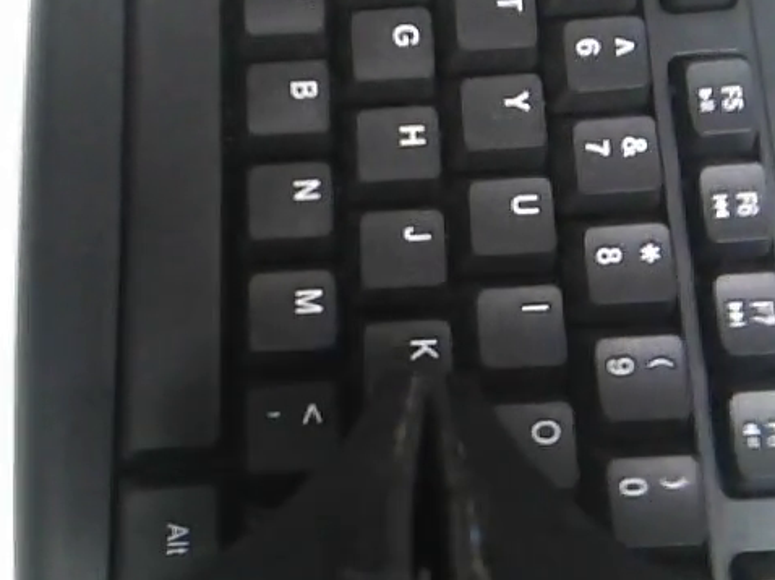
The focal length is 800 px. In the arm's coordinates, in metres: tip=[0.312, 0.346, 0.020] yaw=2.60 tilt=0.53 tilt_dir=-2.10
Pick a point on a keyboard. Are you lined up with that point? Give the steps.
Keyboard: at (500, 136)
Where the gripper would land: (425, 467)
Error right in the image ≈ 0.013 m
Error up in the image ≈ 0.057 m
Image right, in the arm's axes = (cos(yaw), sin(yaw)) = (cos(2.60), sin(2.60)) = (-0.857, 0.516)
Image up, in the arm's axes = (-sin(yaw), cos(yaw)) = (-0.516, -0.857)
Move = error right × image right + error up × image up = 0.013 × (-0.857, 0.516) + 0.057 × (-0.516, -0.857) = (-0.041, -0.042) m
Target = tip + move = (0.312, 0.346) + (-0.041, -0.042) = (0.271, 0.304) m
Distance to move = √((-0.041)² + (-0.042)²) = 0.059 m
Lined up (within 0.02 m)? 0.059 ≥ 0.02, so no
